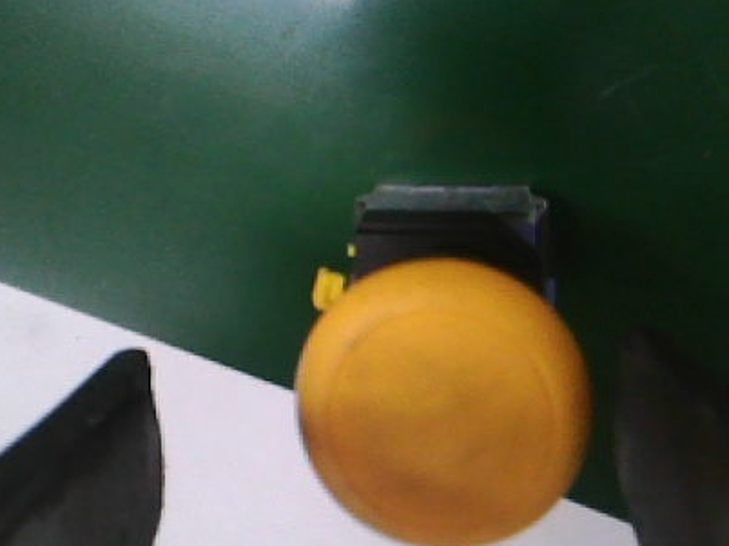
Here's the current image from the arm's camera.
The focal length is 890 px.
Say the depth of the yellow button at (445, 396). Report lengths in centimeters. No need to be exact.
10 centimetres

Grasp planning: width of the yellow button at (445, 396)? Report lengths in centimeters. No need to be exact.
3 centimetres

